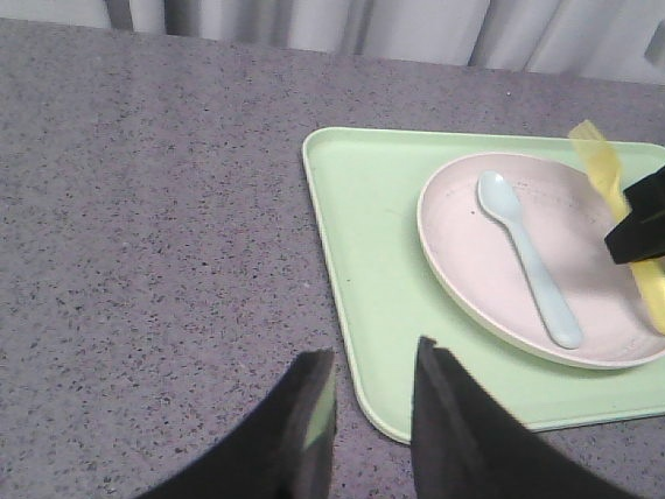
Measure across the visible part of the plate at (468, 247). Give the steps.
Actual size ~ 19.3 cm
Edge pixels: (441, 167), (653, 360)
Size in pixels = sqrt((653 - 441)**2 + (360 - 167)**2) = 287 px
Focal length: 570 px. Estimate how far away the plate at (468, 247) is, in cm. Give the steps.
Distance = focal length * actual size / size in pixels = 570 * 19.3 / 287 = 38.3 cm
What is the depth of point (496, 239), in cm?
42.3
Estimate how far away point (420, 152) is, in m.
0.483
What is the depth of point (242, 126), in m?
0.456
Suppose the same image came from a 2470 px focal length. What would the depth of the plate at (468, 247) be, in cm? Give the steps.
Distance = focal length * actual size / size in pixels = 2470 * 19.3 / 287 = 166.1 cm
